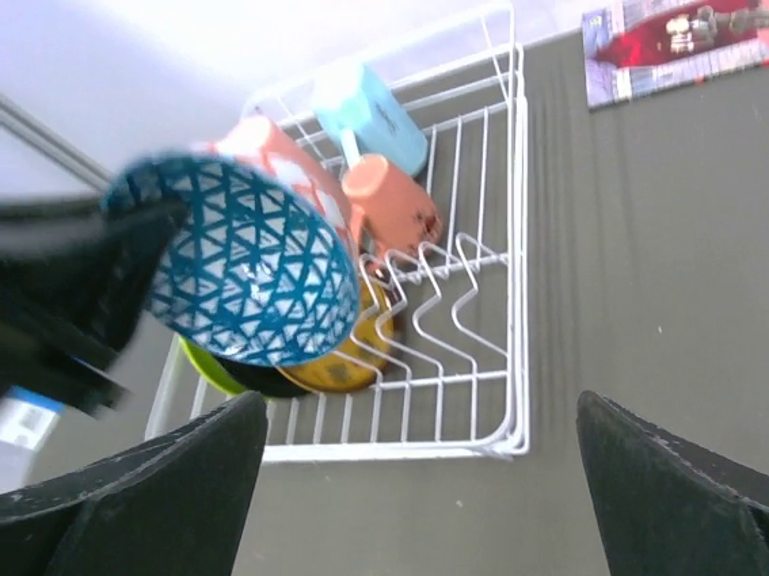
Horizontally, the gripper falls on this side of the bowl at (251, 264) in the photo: right
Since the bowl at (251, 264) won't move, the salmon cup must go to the left in the image to meet it.
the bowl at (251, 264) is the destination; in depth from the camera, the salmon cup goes closer
